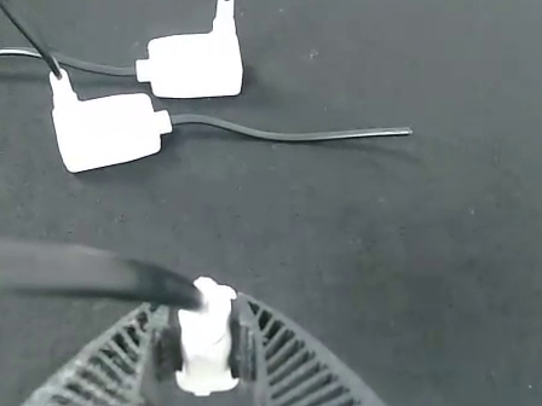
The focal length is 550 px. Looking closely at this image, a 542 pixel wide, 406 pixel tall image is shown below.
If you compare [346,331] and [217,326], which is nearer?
[217,326]

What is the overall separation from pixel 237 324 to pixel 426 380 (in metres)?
0.157

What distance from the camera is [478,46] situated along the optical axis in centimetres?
31.9

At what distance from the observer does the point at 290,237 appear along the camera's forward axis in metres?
0.265

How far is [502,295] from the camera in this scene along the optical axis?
0.872ft

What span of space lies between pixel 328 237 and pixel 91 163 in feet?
0.397

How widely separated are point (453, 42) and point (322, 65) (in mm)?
76

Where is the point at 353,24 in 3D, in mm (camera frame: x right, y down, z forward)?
(46, -100, 316)

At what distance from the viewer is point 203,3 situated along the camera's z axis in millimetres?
311

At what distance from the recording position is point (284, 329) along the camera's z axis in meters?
0.112

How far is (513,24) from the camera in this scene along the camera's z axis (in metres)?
0.326

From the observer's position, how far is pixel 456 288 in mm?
265

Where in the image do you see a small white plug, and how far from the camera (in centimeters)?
(206, 354), 11.9 centimeters

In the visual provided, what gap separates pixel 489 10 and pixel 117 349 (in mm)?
307

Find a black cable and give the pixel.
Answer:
[9,265]

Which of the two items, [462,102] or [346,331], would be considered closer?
[346,331]

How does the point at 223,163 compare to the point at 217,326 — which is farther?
the point at 223,163

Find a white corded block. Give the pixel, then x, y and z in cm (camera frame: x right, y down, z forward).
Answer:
(109, 132), at (-7.8, -3.4, 26.2)

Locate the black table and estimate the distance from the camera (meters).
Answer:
(468, 244), 0.274 meters

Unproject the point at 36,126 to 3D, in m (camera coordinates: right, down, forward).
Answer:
(-0.117, -0.039, 0.272)

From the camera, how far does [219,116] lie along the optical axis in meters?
0.286
